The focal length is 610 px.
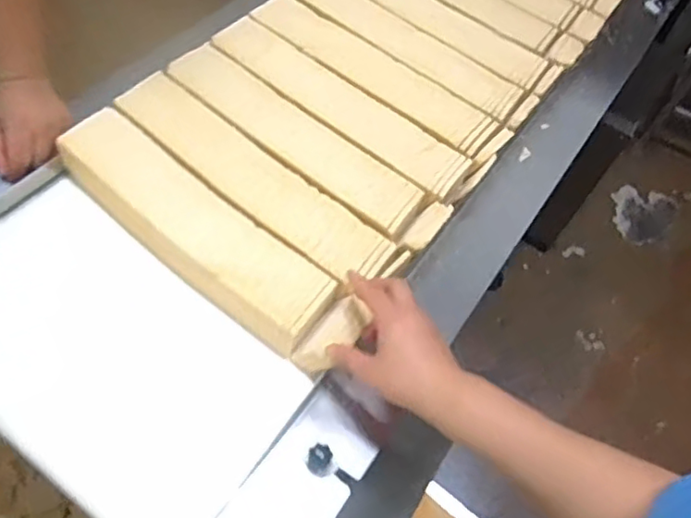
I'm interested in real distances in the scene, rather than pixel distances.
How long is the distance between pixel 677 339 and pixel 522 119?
1.260 m

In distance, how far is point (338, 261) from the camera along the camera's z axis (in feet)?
2.104

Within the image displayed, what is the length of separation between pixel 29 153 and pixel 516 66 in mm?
632

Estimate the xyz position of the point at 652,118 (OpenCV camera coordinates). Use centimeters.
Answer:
(89.0, -40.6, 176.8)

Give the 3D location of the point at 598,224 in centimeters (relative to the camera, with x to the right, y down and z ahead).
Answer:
(76.3, -10.5, 184.4)

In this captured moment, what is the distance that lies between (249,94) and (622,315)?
1430mm

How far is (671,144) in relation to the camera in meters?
1.846

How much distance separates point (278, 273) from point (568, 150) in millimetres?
468

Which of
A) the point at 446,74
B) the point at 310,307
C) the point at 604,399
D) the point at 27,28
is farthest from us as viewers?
the point at 604,399

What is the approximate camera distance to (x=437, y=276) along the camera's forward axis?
2.394ft

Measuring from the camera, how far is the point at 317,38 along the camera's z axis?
82.8 cm

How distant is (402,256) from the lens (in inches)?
25.92

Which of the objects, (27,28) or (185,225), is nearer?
(185,225)

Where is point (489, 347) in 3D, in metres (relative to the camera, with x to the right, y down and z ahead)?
(0.393, 0.241, 1.664)

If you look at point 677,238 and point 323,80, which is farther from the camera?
point 677,238

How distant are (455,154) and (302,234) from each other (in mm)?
227

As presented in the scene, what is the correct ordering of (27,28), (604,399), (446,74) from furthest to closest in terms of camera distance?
(604,399)
(446,74)
(27,28)

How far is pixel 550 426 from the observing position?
18.49 inches

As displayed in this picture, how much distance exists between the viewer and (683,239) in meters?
1.784

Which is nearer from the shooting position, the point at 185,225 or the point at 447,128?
the point at 185,225

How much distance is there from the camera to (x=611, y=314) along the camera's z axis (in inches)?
70.07

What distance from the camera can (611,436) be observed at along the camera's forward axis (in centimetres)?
163.9

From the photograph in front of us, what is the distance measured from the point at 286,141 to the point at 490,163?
25.4 centimetres
